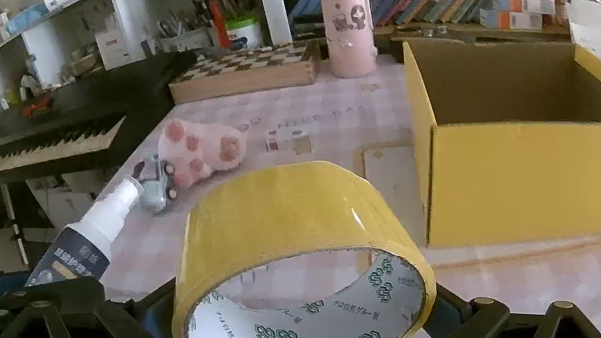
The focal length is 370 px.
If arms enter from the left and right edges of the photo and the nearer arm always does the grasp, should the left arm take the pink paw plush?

Yes.

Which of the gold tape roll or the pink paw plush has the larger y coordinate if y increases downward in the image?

The gold tape roll.

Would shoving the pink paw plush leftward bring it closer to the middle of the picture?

No.

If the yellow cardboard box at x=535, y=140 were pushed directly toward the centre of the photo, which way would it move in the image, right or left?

Left.

